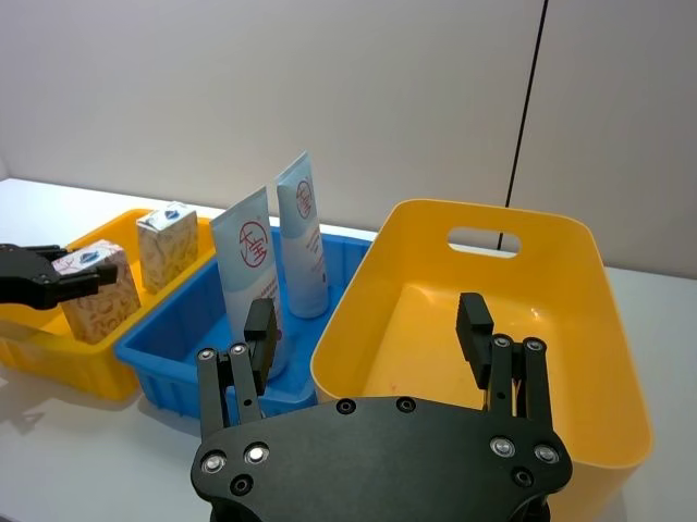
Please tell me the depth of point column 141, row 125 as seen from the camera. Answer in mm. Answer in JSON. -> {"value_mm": 710}
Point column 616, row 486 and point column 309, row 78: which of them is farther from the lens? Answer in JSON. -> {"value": "point column 309, row 78"}
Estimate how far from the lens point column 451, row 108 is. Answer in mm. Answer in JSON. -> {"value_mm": 558}
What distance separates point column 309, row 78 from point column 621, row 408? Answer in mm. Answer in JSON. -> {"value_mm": 525}
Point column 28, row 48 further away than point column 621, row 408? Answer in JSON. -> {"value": true}
